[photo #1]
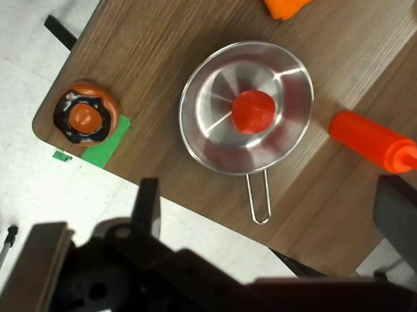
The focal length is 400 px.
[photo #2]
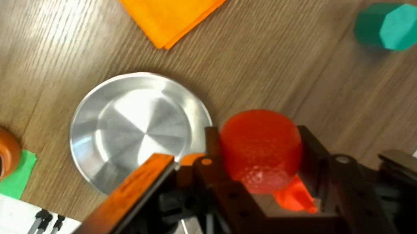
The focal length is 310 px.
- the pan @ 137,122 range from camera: 30.9 cm
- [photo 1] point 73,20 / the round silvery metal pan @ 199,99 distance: 71.8 cm
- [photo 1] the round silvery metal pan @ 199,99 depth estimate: 39.1 cm
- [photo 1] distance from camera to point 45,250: 10.2 cm
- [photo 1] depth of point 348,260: 54.5 cm
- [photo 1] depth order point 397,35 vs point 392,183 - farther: Point 397,35
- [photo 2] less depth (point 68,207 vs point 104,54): Point 104,54
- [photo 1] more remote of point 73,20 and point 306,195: Point 73,20
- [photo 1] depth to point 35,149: 107.9 cm
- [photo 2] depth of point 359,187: 10.2 cm
